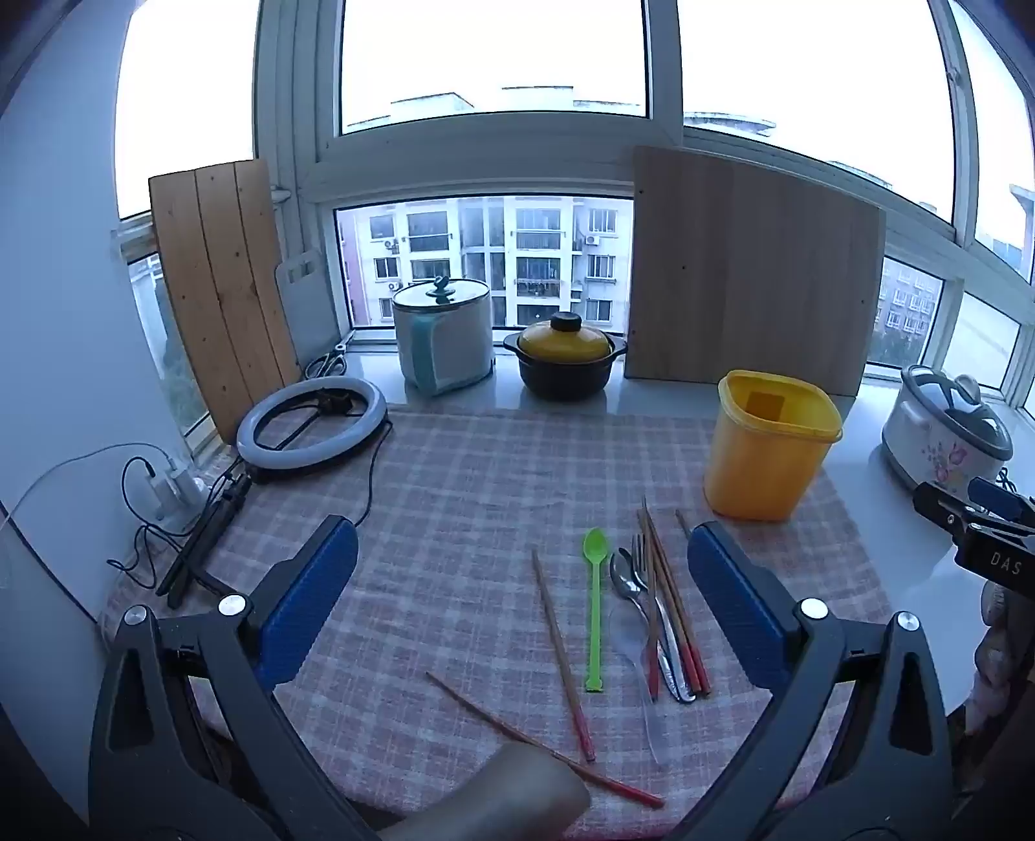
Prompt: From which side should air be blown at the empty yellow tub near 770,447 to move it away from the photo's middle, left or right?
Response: left

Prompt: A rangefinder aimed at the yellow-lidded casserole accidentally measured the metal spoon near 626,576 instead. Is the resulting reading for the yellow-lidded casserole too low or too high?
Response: too low

